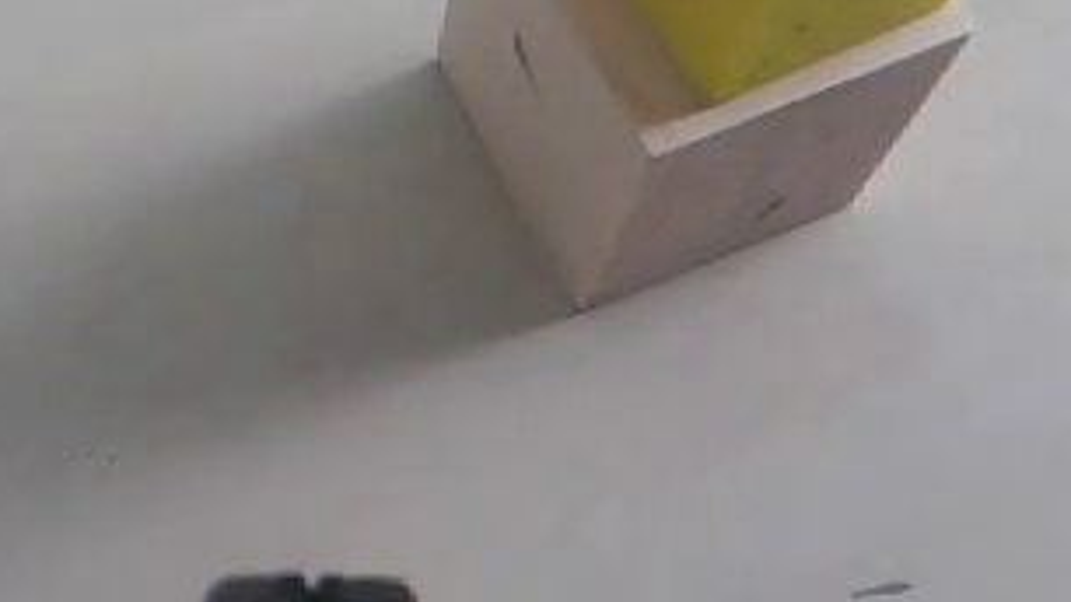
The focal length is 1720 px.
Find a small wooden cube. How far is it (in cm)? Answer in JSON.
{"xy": [638, 183], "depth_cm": 35.9}
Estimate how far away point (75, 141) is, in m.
0.43
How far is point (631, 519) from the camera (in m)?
0.39
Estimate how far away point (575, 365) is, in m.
0.41
